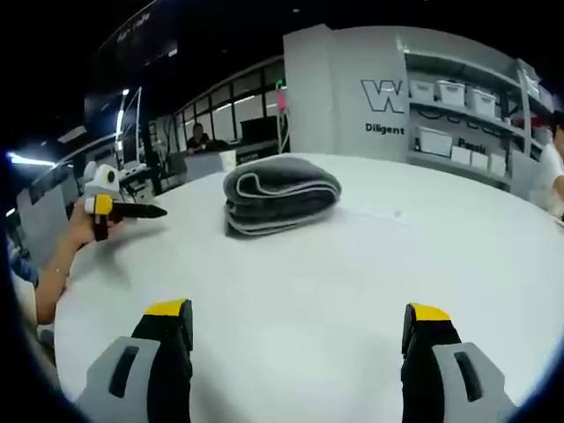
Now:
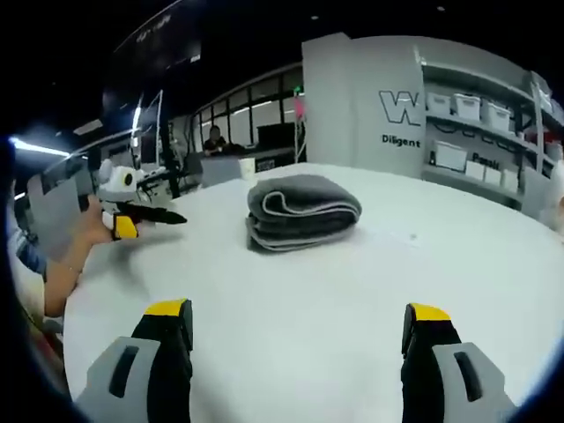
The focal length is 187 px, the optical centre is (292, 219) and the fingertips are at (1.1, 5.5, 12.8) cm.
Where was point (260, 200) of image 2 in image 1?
[234, 183]
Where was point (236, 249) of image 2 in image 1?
[216, 237]
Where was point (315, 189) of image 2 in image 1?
[290, 169]
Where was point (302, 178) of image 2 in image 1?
[278, 160]
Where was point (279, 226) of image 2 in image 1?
[255, 209]
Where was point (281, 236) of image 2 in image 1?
[258, 219]
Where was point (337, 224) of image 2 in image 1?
[315, 204]
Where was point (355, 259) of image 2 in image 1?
[336, 239]
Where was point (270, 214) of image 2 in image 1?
[245, 197]
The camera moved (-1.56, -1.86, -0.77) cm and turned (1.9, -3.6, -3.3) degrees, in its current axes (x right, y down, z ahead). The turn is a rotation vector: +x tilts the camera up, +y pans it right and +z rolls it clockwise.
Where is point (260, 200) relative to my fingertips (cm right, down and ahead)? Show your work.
Match in image 1: (234, 183)
Lens distortion: too large to triangulate
Estimated depth ≈ 25.4 cm
Right of the camera = (x - centre x) · depth / focal length = (260 - 292) · 25.4 / 187 = -4.3 cm
Down from the camera = (y - centre y) · depth / focal length = (200 - 219) · 25.4 / 187 = -2.6 cm
From the fingertips = (right, down, depth) - fingertips = (-4.3, -2.6, 25.4) - (1.1, 5.5, 12.8) = (-5.4, -8.1, 12.6) cm
If I closed now, would that point be between the fingertips? no
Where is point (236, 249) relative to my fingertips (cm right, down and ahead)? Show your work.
Match in image 1: (216, 237)
Lens distortion: too large to triangulate
Estimated depth ≈ 30.0 cm
Right of the camera ≈ -9.3 cm
Down from the camera ≈ 5.1 cm
From the fingertips = (right, down, depth) - fingertips = (-9.3, 5.1, 30.0) - (1.1, 5.5, 12.8) = (-10.4, -0.4, 17.2) cm
If I closed now, would that point be between the fingertips? no
